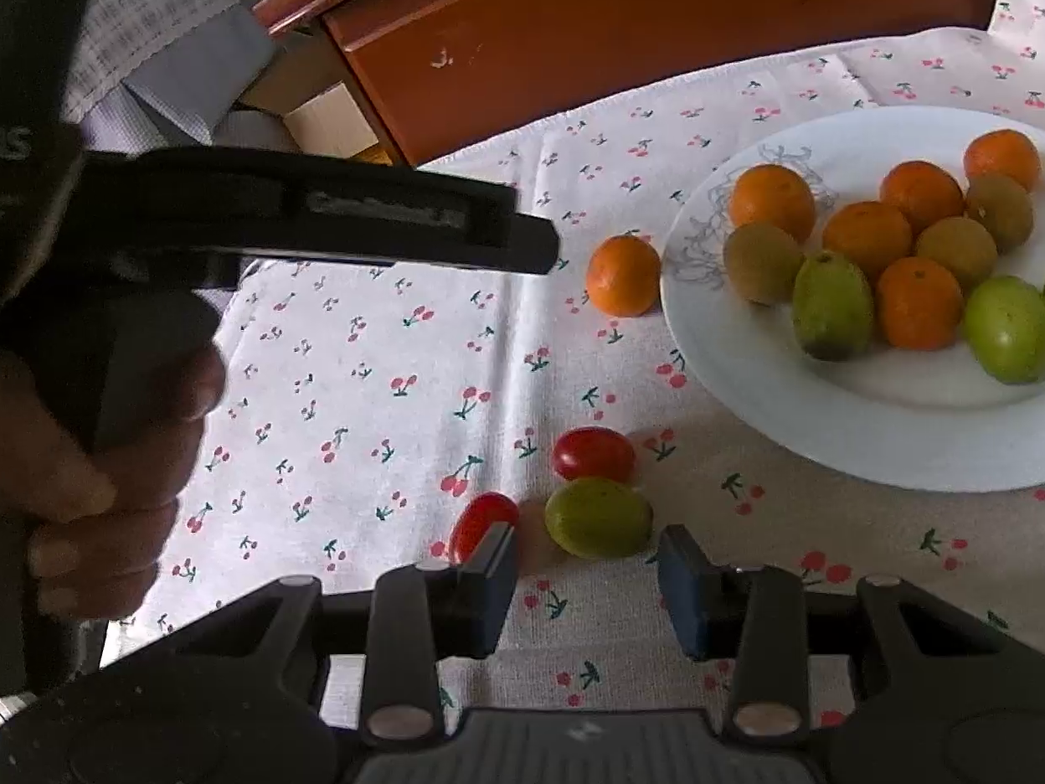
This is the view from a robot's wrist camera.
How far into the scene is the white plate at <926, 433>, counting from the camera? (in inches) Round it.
About 6 in
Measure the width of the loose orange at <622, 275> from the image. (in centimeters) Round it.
About 3 cm
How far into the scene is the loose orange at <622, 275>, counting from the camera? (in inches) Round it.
About 9 in
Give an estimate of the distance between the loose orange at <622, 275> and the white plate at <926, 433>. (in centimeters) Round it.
About 12 cm
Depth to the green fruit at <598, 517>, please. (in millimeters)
About 167 mm
